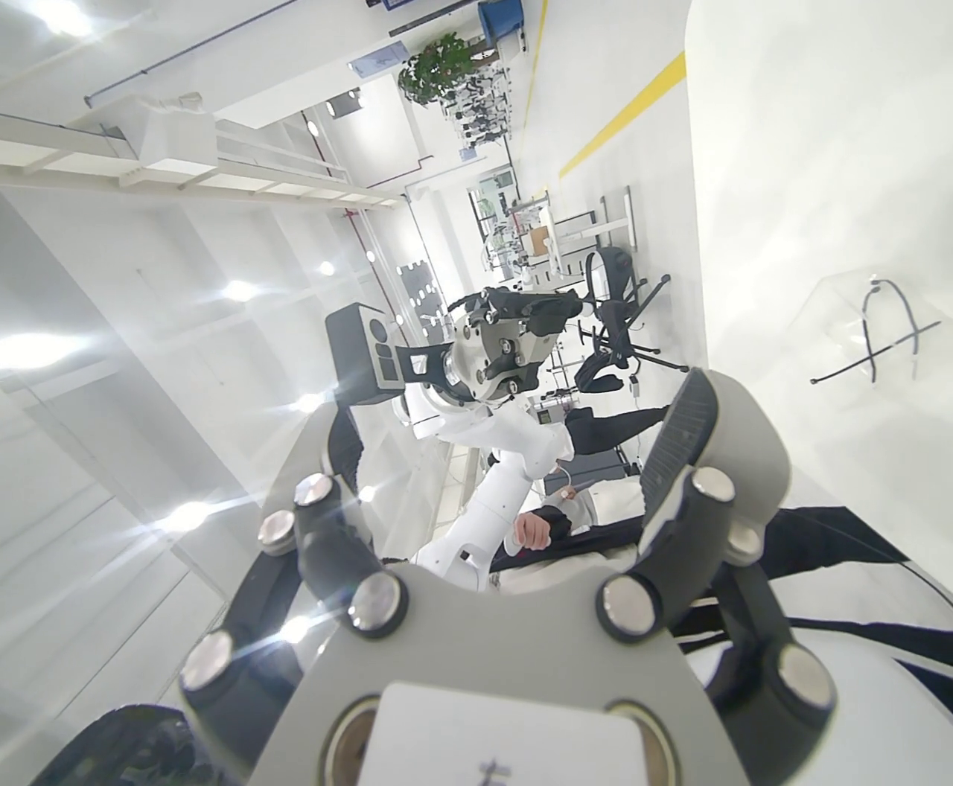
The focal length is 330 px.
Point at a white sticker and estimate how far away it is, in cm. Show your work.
Pixel: (432, 735)
Endpoints: (371, 734), (639, 734)
Size in the image = 639 − 371 = 268 px
Real size ≈ 3.7 cm
Distance from the camera = focal length × real size / size in the image = 330 × 3.7 / 268 = 4.6 cm
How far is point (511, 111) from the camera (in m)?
5.71
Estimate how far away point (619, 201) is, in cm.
273.3
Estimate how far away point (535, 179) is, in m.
5.96
